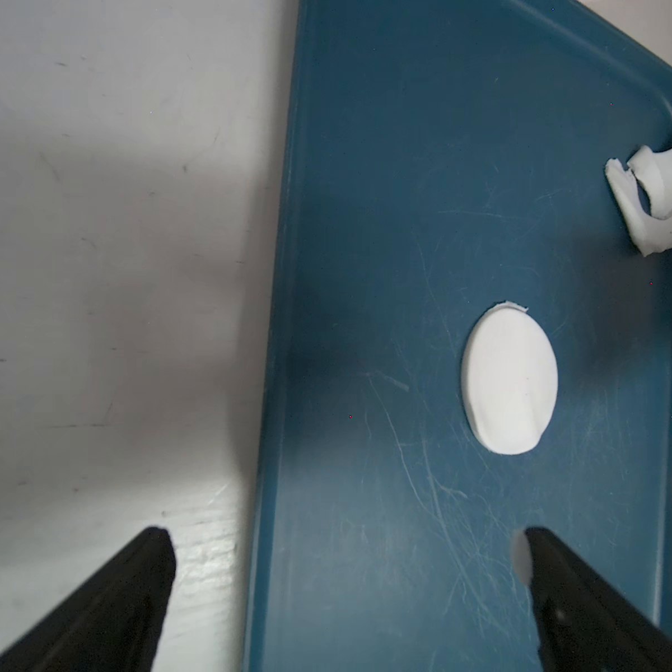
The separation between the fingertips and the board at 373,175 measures 12.3 centimetres.
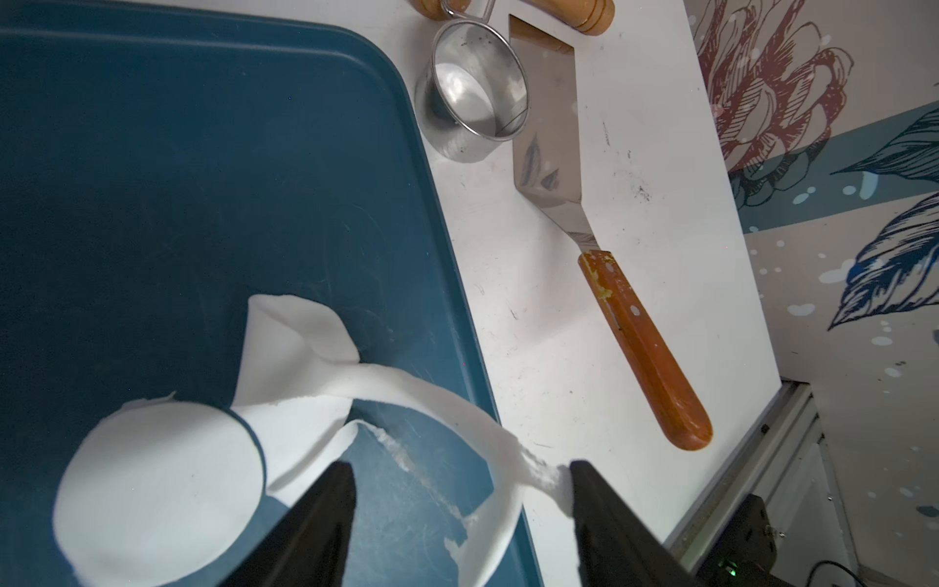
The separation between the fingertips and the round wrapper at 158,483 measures 12.7 centimetres.
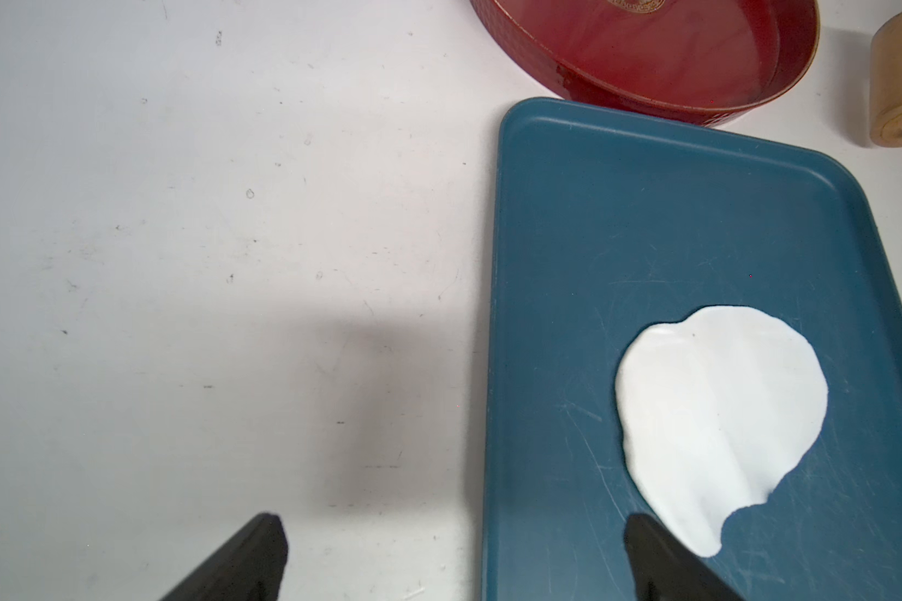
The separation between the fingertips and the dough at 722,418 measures 17.4 centimetres.
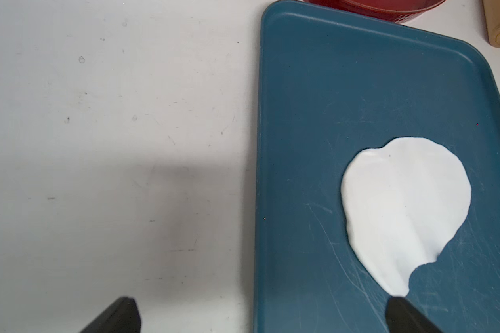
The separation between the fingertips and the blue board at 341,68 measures 22.1 centimetres.
